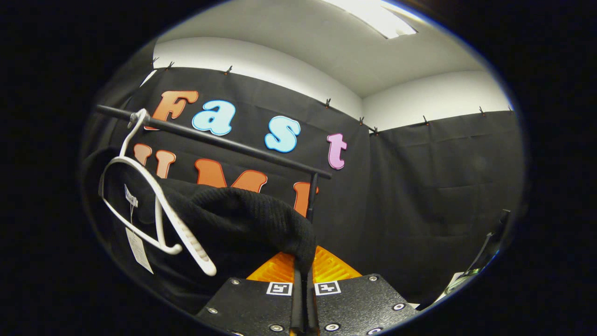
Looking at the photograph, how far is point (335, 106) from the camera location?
3.951 ft

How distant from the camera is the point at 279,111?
0.90 m

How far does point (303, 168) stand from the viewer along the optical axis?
0.34 metres

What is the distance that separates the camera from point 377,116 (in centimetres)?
210.9

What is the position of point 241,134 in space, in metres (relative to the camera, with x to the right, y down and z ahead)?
(-0.318, -0.234, 0.760)

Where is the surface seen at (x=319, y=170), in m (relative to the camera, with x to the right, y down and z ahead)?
(0.050, -0.003, 0.374)

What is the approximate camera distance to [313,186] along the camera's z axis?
0.36 metres

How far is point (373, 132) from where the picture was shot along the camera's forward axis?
4.364 feet

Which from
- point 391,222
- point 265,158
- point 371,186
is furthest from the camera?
point 371,186

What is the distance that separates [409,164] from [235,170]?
1.24 meters

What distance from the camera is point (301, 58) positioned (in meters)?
1.80

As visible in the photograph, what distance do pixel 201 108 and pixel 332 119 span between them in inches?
37.10

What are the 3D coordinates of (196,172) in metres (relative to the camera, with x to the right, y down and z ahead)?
(-0.522, 0.005, 0.631)

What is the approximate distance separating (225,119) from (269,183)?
19.10 inches

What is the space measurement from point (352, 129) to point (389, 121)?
1259 mm

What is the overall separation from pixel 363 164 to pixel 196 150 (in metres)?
1.20

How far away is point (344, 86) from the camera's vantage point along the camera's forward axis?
2.29 meters

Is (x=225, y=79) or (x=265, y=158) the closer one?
(x=265, y=158)

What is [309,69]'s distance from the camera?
6.142ft

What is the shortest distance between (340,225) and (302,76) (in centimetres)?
216.9

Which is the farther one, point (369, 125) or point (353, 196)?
point (369, 125)

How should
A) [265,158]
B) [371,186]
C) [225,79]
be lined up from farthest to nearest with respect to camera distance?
[371,186], [225,79], [265,158]
